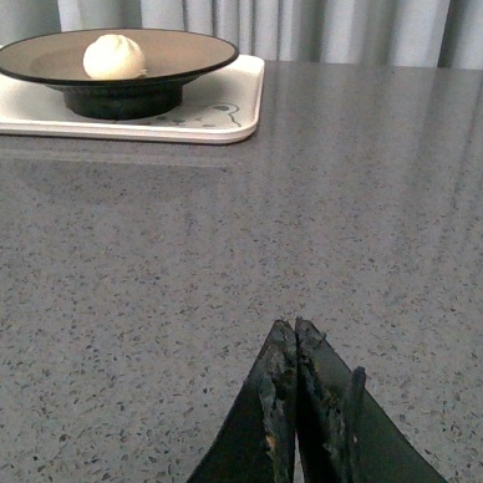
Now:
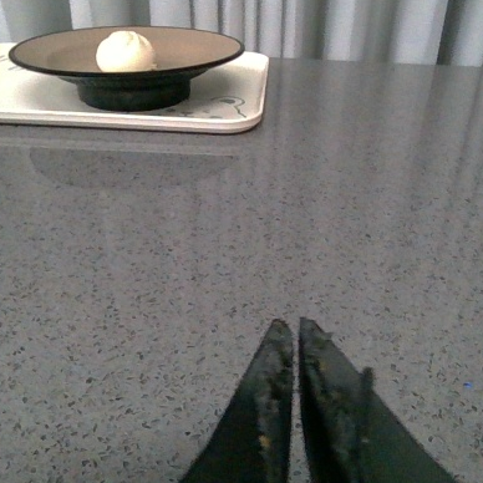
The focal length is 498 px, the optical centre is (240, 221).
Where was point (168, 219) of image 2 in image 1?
[156, 242]
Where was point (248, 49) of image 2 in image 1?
[243, 51]
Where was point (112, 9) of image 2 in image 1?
[102, 9]
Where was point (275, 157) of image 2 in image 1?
[271, 170]
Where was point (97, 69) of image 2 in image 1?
[84, 75]
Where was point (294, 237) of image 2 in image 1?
[291, 262]
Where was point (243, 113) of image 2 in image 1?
[238, 122]
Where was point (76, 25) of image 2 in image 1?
[65, 27]
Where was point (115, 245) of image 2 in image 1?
[97, 273]
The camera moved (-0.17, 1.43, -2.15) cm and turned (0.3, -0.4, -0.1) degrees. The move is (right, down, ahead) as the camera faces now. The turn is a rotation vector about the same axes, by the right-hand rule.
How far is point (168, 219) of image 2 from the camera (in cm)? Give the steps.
In image 1: (156, 242)
Lens distortion: small
Corrected for the turn = (156, 242) rotated by (-0.3, 0.4, 0.1) degrees = (160, 244)
Shift in y = 244 - 219 = 25 px
Pixels from centre = 244 - 221 = 23 px
Depth = (focal length * move down - pixels from centre * move ahead) / shift = (498 * 1.43 - 23 * (-2.15)) / 25 = (712.14 - (-49.45)) / 25 = 761.59 / 25 = 30.5 cm
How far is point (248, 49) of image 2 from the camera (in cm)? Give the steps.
In image 1: (243, 51)
Lens distortion: small
Corrected for the turn = (243, 51) rotated by (-0.3, 0.4, 0.1) degrees = (247, 54)
Shift in y = 54 - 49 = 5 px, too small to triangulate
Estimated depth: about 70.5 cm
